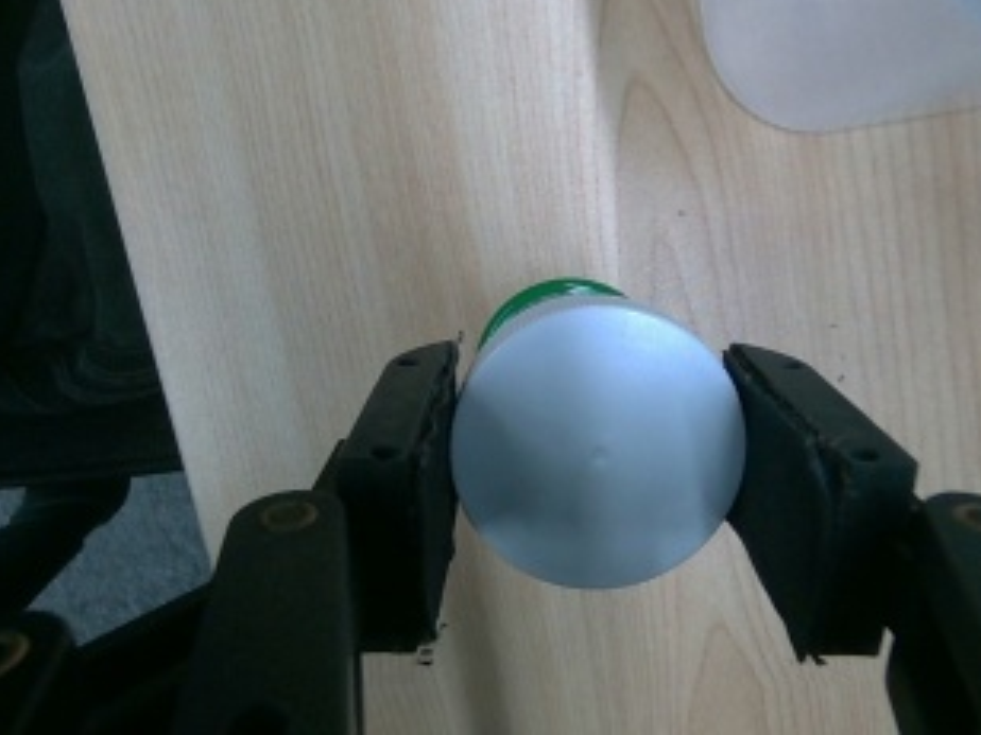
**Is the width of the small white-capped green bottle above 5.6cm? Return a boolean.**
false

**How far away from the viewer does the small white-capped green bottle sit? I need it in cm.**
8.9cm

